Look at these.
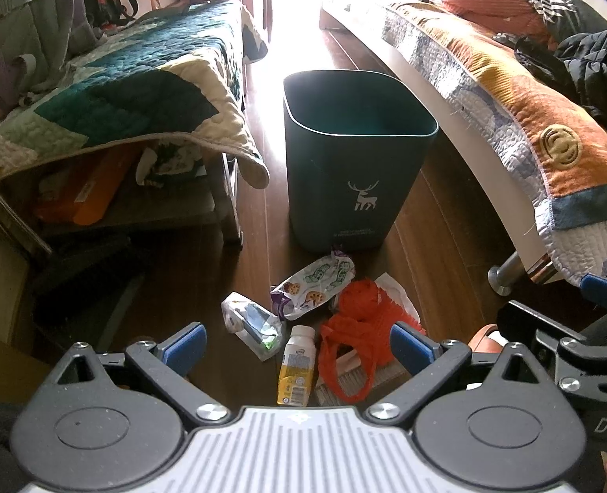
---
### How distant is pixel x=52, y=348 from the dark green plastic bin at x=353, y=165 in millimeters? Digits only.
628

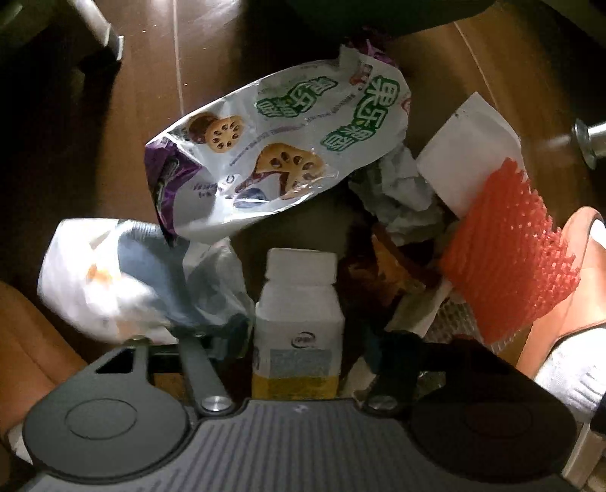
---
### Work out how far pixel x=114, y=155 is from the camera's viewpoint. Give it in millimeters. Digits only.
163

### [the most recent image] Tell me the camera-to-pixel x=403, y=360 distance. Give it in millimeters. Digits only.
79

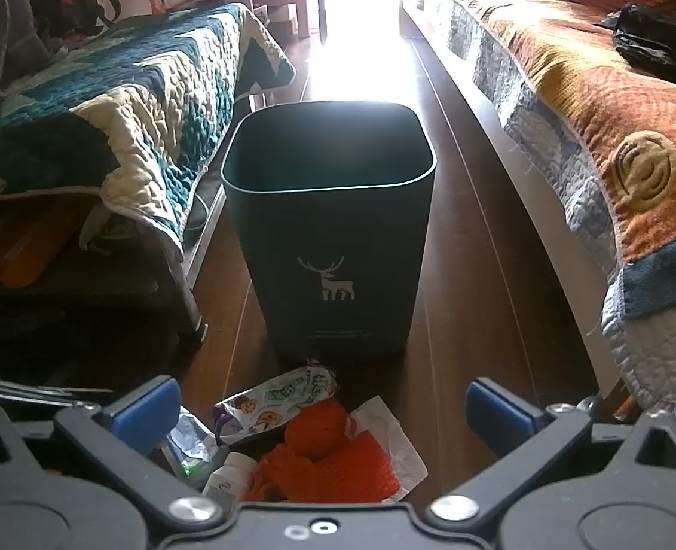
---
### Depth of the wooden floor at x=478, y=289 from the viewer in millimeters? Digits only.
676

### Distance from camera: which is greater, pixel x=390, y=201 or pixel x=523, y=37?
pixel x=523, y=37

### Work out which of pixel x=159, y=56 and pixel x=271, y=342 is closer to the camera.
pixel x=159, y=56

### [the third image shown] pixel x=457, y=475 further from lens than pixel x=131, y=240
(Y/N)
N

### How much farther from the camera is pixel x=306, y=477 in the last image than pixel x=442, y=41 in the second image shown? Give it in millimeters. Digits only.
213

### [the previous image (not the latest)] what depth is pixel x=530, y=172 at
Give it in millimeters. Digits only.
196

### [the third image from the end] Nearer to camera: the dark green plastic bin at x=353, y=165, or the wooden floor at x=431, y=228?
dark green plastic bin

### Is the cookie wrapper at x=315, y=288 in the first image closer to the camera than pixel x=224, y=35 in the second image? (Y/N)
N

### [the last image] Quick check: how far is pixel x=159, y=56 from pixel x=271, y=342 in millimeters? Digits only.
416

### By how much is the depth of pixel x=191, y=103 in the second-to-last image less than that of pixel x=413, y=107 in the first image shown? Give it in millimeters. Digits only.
254

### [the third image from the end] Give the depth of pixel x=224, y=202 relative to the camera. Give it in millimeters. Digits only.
468

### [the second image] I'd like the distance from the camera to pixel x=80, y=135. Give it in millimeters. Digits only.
157

